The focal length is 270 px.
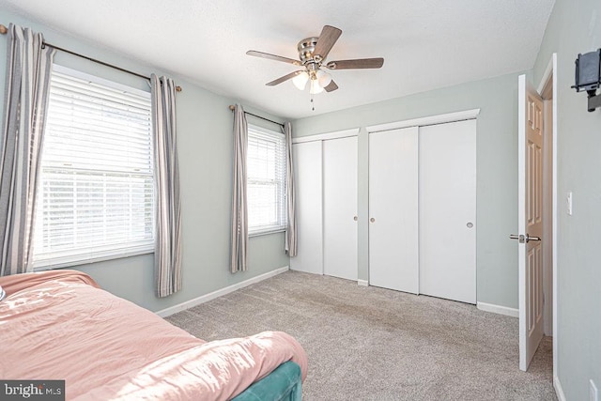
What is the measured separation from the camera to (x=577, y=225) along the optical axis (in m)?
1.32

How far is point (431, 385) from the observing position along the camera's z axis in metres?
1.80

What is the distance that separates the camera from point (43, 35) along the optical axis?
2051 mm

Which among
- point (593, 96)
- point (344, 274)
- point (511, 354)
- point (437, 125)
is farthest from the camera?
point (344, 274)

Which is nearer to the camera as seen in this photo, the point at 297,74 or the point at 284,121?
the point at 297,74

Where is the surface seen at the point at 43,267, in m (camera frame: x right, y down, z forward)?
(-1.93, 0.50, 2.06)

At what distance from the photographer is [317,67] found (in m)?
2.22

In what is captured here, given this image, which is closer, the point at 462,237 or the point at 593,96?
the point at 593,96

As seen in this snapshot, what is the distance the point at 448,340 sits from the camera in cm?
236

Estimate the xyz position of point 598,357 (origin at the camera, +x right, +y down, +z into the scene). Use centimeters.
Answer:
(117, 62, 108)

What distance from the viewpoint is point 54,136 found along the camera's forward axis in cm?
211

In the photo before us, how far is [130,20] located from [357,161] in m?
2.93

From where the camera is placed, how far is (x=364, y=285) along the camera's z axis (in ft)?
12.5

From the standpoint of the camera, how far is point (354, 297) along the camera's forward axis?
11.1ft

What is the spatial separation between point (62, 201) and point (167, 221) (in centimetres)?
82

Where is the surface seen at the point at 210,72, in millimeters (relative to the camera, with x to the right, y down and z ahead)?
(-925, -1317, 2820)

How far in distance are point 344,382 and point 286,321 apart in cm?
99

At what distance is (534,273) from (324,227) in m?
2.62

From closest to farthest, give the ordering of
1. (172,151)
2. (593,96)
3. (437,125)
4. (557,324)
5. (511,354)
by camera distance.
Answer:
(593,96)
(557,324)
(511,354)
(172,151)
(437,125)

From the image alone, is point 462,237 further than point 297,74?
Yes

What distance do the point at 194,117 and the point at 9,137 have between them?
1.56 m

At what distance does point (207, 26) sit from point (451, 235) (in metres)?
3.26

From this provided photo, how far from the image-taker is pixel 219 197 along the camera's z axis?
3.39 metres
